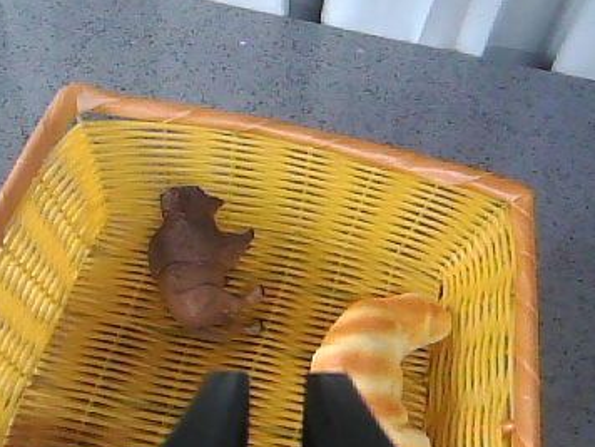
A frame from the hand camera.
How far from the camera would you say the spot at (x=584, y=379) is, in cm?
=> 49.6
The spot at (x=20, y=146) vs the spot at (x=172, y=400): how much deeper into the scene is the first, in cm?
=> 9.8
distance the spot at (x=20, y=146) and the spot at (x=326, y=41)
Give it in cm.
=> 24.1
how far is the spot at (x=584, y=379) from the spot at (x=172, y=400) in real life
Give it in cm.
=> 24.4
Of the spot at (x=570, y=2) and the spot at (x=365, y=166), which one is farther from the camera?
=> spot at (x=570, y=2)
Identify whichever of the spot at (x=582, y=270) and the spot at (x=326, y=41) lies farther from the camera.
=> spot at (x=326, y=41)
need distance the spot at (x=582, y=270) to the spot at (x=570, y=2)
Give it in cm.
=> 20.4
